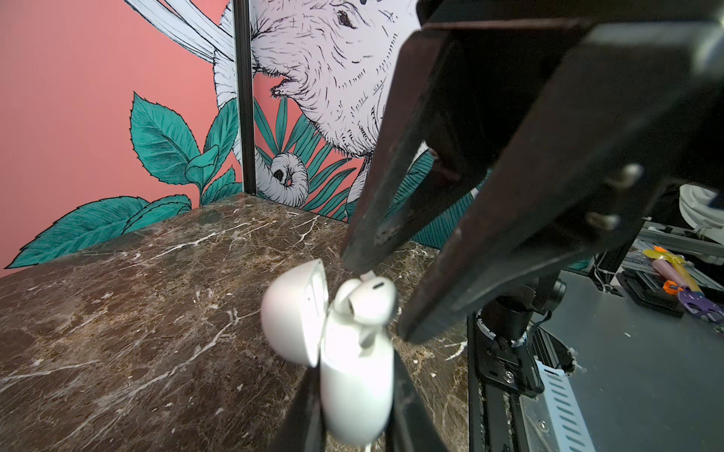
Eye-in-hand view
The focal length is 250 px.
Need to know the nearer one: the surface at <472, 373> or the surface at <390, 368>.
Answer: surface at <390, 368>
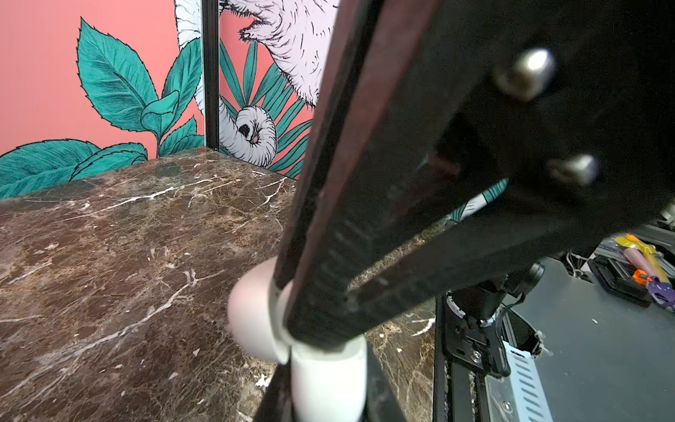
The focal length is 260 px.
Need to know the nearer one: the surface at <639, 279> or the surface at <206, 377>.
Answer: surface at <206, 377>
